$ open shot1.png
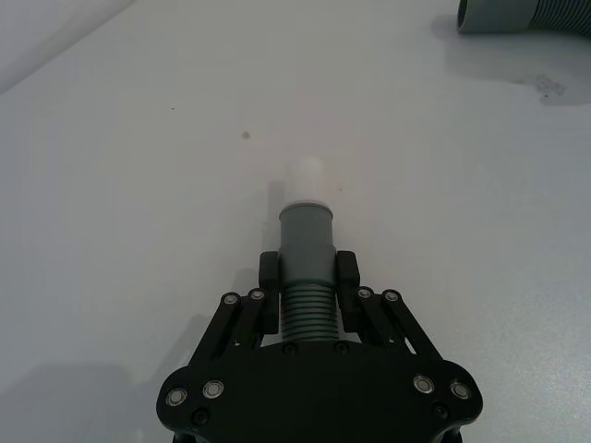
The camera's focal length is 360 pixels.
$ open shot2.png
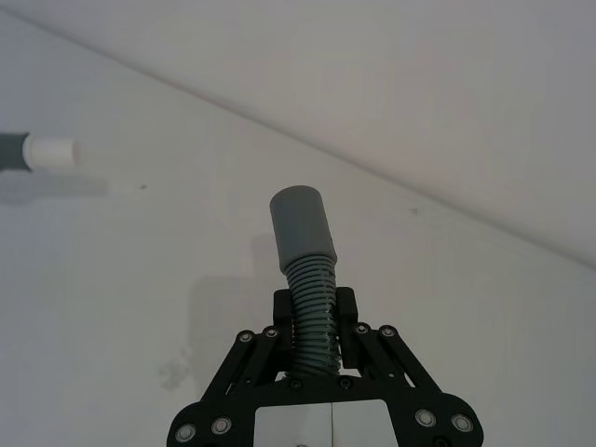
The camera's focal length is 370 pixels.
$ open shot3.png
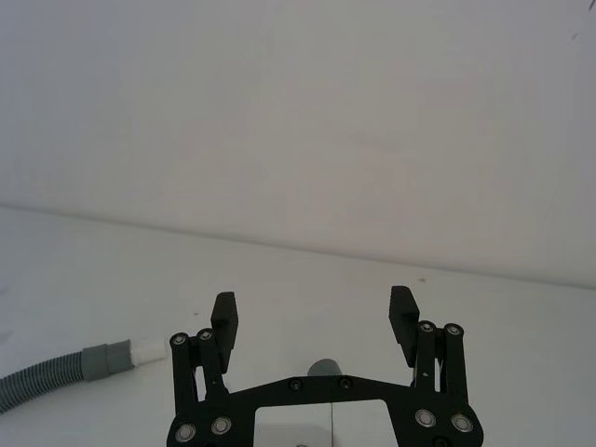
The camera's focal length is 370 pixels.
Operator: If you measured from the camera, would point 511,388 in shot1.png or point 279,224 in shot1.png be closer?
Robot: Point 511,388 in shot1.png is the nearer one.
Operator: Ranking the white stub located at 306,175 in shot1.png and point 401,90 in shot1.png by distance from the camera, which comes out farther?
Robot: Point 401,90 in shot1.png is further away.
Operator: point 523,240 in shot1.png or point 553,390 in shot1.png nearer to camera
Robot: Point 553,390 in shot1.png, by the look of it.
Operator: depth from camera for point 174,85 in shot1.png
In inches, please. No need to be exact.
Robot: 9 in from the camera.
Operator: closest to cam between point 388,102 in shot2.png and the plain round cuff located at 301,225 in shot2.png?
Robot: The plain round cuff located at 301,225 in shot2.png is closer to the camera.
